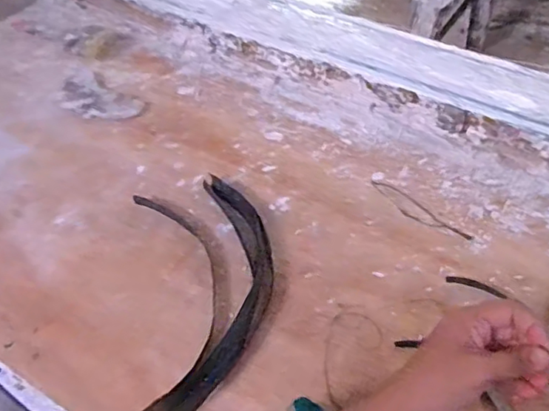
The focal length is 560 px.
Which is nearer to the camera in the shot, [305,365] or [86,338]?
[305,365]

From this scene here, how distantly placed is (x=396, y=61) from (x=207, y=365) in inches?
16.81

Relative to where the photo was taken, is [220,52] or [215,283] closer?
[215,283]

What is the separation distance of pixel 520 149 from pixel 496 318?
324mm

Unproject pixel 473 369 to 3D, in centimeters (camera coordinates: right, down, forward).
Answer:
(13.5, 11.2, 36.1)

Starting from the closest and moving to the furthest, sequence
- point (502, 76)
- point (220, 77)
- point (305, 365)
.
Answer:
point (305, 365) < point (502, 76) < point (220, 77)

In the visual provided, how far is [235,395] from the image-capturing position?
1.528 feet

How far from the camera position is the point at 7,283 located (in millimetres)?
581

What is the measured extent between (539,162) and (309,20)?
1.135 feet

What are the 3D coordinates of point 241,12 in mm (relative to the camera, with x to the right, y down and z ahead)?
(-42, -257, 772)

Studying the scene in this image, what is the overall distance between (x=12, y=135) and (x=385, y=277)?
50.9cm

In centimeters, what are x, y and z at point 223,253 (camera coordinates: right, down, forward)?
(-5.0, 4.9, 56.6)

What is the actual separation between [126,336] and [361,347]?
0.709ft

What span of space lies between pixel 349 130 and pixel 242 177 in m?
0.148

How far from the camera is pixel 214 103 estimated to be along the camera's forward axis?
0.743 m

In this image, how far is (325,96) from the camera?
2.379ft

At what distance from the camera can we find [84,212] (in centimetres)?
64.3

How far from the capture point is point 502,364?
355 mm

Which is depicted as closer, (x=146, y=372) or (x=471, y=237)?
(x=146, y=372)

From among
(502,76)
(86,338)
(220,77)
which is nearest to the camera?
(86,338)

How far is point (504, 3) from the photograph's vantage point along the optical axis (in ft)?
7.191

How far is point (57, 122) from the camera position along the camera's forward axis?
2.473ft

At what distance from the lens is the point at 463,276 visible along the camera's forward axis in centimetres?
52.1
